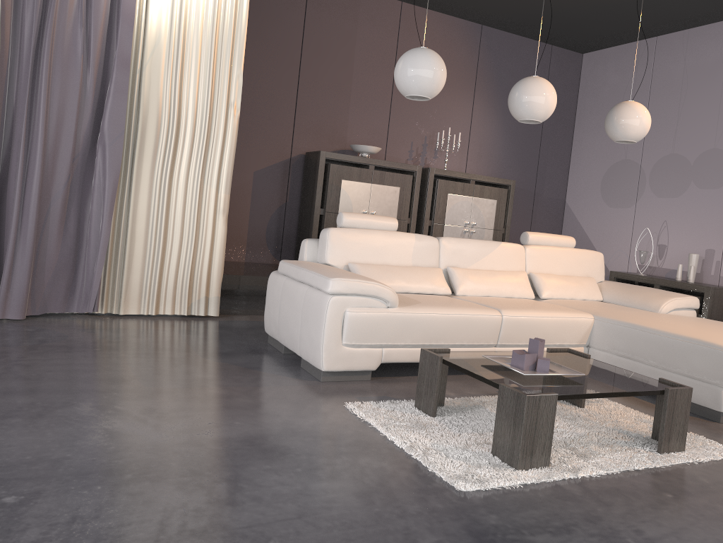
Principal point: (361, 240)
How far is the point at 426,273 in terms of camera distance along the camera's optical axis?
393cm

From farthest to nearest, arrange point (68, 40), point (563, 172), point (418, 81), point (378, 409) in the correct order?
point (563, 172) > point (68, 40) > point (418, 81) > point (378, 409)

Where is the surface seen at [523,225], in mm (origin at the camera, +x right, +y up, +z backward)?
(1861, 176, -7183)

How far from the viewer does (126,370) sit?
296 centimetres

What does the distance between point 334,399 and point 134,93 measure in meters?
2.50

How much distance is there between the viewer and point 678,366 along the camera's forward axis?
3349 millimetres

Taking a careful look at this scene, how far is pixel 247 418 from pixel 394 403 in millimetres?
708

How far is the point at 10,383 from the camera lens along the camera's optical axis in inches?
102

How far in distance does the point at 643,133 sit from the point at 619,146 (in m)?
2.59

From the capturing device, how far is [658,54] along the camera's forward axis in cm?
644

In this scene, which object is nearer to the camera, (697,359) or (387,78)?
(697,359)

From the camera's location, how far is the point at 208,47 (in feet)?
14.1

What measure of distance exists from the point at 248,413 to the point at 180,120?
7.98 feet

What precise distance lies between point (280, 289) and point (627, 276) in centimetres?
390

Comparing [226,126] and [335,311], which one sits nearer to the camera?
[335,311]

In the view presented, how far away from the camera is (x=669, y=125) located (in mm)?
6257

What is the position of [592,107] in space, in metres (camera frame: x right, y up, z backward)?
(2.65, 1.53, -7.17)

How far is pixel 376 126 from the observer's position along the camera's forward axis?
6.23 metres

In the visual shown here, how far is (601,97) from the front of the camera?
7066mm

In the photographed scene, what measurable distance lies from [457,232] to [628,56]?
9.04 ft

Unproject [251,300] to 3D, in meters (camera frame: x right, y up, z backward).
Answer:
(-0.84, -0.46, -4.76)

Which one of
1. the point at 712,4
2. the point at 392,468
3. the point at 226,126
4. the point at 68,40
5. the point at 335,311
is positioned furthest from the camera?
the point at 712,4

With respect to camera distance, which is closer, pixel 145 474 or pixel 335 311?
pixel 145 474
